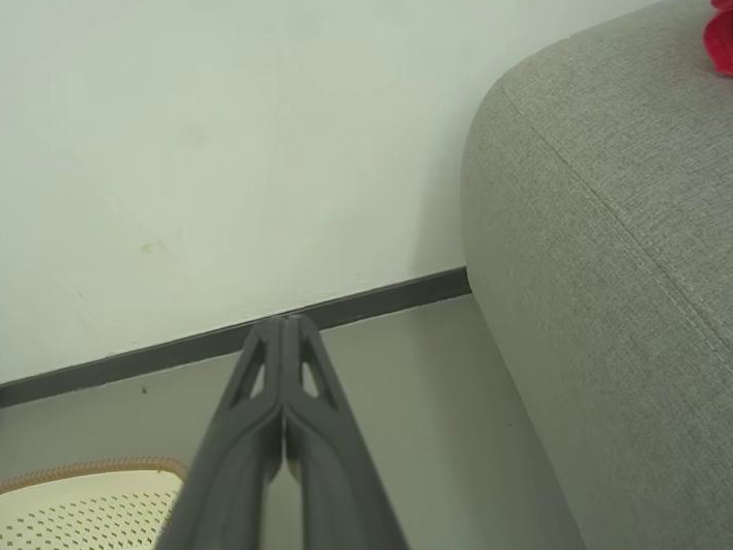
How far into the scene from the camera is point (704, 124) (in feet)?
0.972

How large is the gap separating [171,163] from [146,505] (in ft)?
1.232

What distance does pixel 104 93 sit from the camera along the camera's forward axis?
0.505m

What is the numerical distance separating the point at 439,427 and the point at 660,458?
0.368 meters

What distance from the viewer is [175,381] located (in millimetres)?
729

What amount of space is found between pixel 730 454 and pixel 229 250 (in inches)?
21.67

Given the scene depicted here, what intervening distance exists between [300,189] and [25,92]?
12.00 inches

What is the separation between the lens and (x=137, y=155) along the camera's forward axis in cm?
54.9

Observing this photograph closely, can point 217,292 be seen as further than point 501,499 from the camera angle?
Yes

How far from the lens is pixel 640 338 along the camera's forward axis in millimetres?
258

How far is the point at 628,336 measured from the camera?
10.40 inches

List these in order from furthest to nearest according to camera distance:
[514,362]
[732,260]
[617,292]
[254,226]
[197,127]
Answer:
[254,226] > [197,127] > [514,362] > [617,292] > [732,260]

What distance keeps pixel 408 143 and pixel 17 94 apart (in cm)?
41.5

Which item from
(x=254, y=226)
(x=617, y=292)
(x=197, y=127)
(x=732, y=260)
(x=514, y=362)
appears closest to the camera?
(x=732, y=260)

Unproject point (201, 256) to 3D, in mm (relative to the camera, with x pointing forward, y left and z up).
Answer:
(641, 216, 25)

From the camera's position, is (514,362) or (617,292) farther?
(514,362)

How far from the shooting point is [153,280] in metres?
0.655

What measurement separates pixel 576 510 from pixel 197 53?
515 mm

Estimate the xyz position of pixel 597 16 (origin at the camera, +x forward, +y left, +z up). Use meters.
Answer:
(0.517, -0.214, 0.242)

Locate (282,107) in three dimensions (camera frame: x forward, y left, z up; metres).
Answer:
(0.537, 0.090, 0.175)

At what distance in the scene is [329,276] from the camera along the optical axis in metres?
0.685

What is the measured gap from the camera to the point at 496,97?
0.462 meters

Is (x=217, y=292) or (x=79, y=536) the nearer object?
(x=79, y=536)
